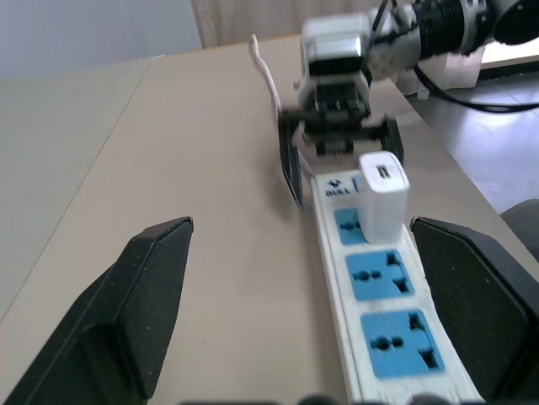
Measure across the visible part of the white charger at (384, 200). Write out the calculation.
Actual span ≈ 6.0 cm
Edge pixels: (384, 151), (384, 242)
Span in the image = 242 − 151 = 91 px
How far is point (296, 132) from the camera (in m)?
0.30
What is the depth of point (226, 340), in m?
0.22
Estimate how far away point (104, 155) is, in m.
0.42
